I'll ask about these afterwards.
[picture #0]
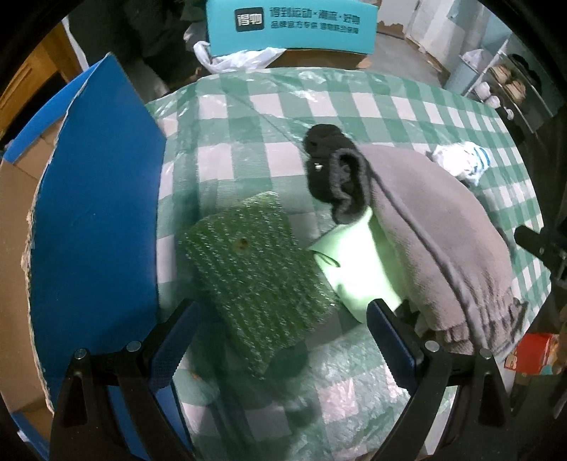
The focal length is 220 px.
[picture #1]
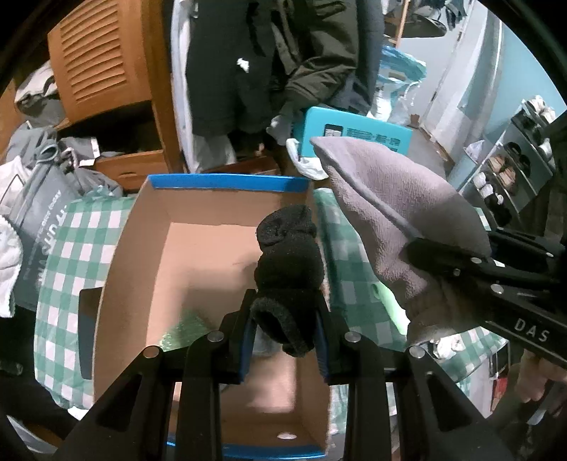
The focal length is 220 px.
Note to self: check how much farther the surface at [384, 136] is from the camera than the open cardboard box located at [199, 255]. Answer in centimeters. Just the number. 19.8
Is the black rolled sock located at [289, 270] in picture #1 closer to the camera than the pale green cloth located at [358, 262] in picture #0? yes
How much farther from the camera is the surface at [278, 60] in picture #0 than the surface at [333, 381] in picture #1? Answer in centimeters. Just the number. 25.9
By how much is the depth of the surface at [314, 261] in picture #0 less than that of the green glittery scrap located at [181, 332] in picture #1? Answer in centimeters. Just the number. 8.2
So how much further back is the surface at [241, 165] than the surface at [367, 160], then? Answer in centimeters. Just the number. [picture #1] 60.2
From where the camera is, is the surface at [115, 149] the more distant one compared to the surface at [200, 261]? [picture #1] yes
